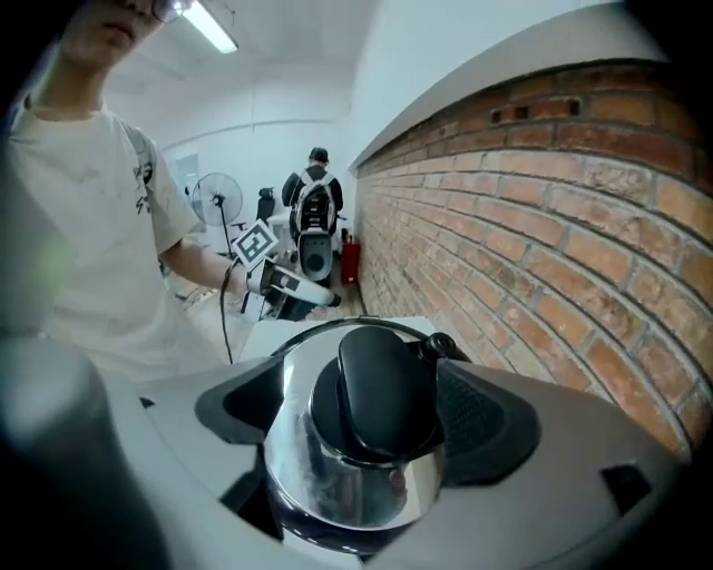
From the lens, point x=353, y=261 is about 2.0 meters away.
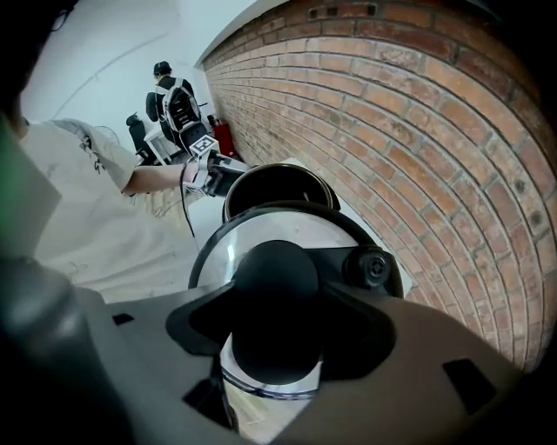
From the lens, point x=357, y=215 is about 0.5 meters away.
